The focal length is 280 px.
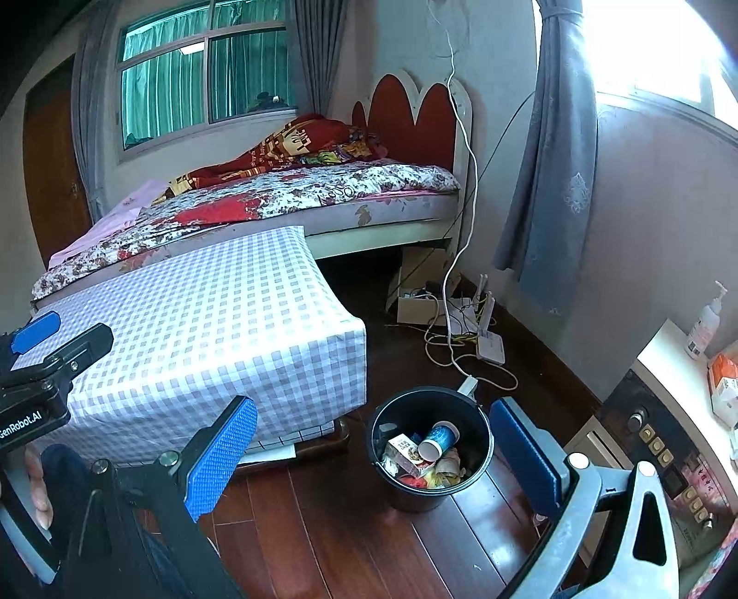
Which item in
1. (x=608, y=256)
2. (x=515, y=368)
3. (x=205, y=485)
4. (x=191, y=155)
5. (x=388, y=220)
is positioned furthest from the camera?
(x=191, y=155)

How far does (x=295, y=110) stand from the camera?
1.77 metres

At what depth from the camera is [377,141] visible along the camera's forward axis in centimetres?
151.6

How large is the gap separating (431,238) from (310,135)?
995mm

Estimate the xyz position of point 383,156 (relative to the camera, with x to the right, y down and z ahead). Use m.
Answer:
(0.071, -0.966, 1.499)

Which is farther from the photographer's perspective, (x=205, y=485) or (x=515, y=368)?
(x=515, y=368)

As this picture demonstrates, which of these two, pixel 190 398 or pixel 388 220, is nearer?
pixel 190 398

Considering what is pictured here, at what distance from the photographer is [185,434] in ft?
1.34

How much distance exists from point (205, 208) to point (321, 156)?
88.1 centimetres

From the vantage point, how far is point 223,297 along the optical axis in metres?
0.51

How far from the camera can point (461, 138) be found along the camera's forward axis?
943mm

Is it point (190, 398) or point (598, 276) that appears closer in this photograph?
point (190, 398)

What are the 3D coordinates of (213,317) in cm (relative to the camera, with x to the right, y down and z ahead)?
(-28.4, 0.0, 45.5)

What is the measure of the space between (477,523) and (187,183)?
77.65 inches

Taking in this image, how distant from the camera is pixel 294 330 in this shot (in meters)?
0.42

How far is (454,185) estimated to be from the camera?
1.01 meters

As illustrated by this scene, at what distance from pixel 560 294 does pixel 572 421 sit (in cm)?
44.5

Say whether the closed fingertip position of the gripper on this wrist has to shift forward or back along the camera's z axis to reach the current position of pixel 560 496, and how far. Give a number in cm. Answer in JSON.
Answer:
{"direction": "back", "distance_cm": 7.2}

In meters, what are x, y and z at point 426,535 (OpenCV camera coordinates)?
(0.128, 0.504, 0.504)

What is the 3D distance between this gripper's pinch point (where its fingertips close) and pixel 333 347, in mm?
312

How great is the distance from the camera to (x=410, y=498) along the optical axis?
0.49 metres

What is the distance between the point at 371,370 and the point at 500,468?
0.52 meters

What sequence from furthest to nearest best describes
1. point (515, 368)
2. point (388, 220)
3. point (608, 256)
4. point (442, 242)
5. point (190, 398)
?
1. point (442, 242)
2. point (388, 220)
3. point (515, 368)
4. point (608, 256)
5. point (190, 398)

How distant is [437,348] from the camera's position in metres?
1.01

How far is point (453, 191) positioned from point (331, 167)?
2.272 feet

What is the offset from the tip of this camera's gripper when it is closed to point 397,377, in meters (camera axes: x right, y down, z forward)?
(0.084, 0.156, 0.779)

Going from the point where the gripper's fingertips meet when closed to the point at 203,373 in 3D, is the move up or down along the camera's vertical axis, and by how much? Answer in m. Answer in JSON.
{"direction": "down", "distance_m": 0.047}
